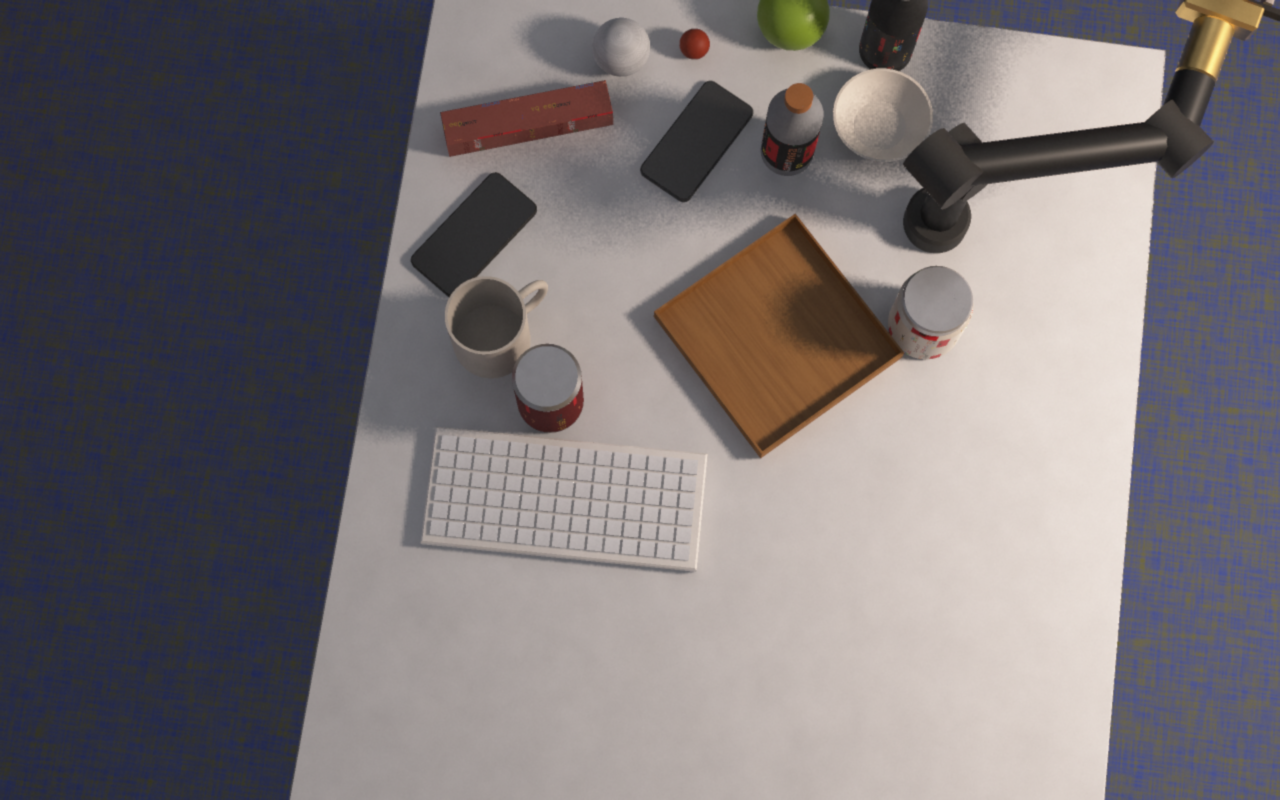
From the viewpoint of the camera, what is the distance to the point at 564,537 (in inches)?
82.36

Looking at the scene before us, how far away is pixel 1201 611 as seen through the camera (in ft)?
8.99

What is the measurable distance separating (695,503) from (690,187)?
367 mm

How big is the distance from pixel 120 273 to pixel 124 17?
16.13 inches

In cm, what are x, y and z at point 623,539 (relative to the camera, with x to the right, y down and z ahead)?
(-1.8, 15.1, 209.2)

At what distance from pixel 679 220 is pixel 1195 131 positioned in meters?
0.57

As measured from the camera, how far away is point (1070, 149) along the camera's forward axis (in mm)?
1965

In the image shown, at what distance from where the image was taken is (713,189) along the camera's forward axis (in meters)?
2.21

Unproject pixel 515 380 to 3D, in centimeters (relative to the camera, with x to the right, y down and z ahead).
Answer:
(-13.1, -2.1, 203.8)

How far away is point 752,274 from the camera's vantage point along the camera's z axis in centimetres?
217.9

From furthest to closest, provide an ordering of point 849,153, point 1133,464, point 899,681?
point 1133,464
point 849,153
point 899,681

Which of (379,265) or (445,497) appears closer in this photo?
(445,497)

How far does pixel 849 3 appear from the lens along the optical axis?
296.2cm

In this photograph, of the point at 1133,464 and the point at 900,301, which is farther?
the point at 1133,464

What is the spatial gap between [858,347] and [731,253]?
179mm

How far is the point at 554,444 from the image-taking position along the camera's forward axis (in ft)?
6.95

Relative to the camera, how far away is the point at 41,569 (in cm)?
274.5
